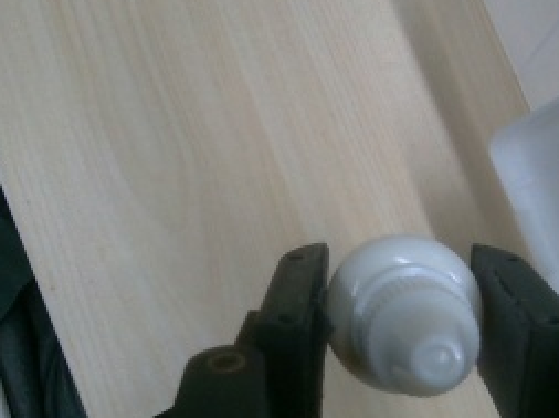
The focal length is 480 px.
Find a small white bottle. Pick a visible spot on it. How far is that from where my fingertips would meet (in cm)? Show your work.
Where the fingertips would meet: at (390, 277), depth ≈ 11.2 cm
Small white bottle: at (403, 295), depth ≈ 8.1 cm
Forward = object depth - fingertip depth = 8.1 - 11.2 = -3.1 cm
Right of the fingertips ≈ 0.0 cm
Down from the fingertips ≈ 0.1 cm
Total distance = sqrt(forward^2 + right^2 + down^2) = sqrt((-3.1)^2 + 0.0^2 + 0.1^2) = 3.1 cm
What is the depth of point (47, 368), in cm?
27.9
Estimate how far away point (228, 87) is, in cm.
19.4
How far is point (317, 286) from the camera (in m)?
0.091
